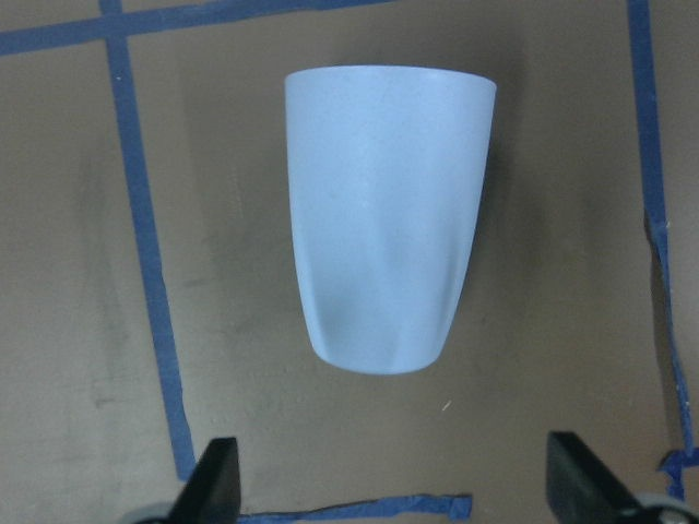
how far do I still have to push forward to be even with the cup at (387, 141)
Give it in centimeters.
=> 1.0
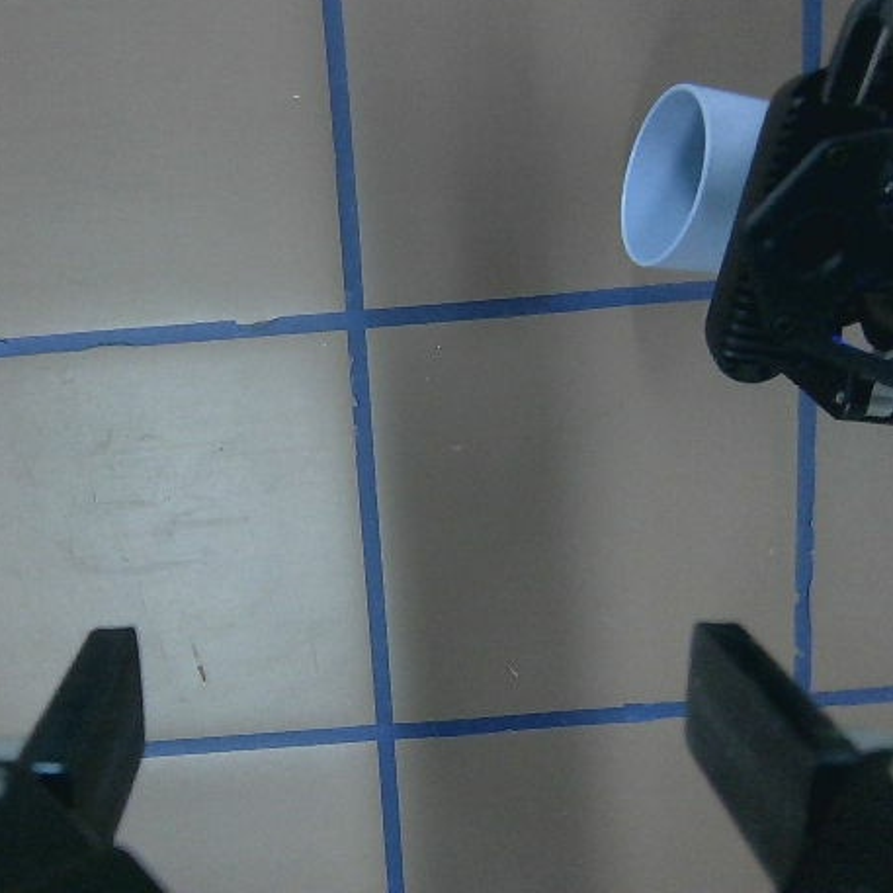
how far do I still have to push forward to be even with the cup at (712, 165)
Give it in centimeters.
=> 23.6
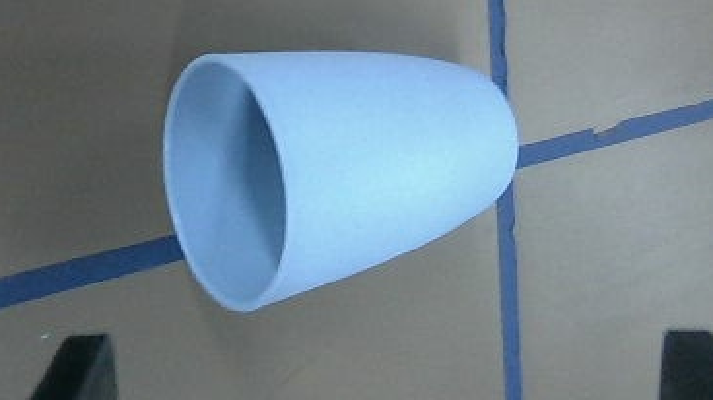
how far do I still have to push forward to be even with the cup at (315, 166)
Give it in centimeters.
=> 9.9
